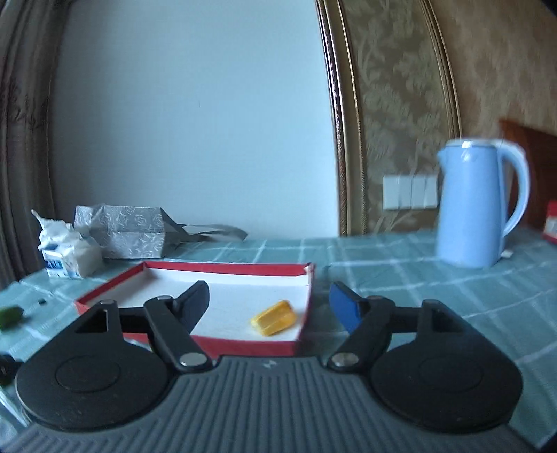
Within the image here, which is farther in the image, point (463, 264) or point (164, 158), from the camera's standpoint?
point (164, 158)

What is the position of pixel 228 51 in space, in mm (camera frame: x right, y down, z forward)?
(-135, -564, 717)

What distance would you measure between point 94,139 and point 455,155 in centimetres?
118.8

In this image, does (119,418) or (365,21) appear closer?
(119,418)

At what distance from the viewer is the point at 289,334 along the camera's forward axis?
275 mm

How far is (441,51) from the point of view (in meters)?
0.544

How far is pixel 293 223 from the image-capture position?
2.634ft

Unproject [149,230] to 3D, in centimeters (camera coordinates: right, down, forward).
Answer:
(-27.9, 1.8, 55.8)

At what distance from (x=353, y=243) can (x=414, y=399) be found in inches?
22.66

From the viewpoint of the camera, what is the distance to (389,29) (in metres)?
0.563

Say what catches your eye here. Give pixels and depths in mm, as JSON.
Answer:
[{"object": "red tray", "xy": [243, 346], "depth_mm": 220}]

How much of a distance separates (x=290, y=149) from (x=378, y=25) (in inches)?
19.69

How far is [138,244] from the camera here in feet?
1.811

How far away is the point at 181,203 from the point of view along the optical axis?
848 millimetres

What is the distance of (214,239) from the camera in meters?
0.677

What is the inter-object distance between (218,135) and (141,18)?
0.675 m

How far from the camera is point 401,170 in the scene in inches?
25.60
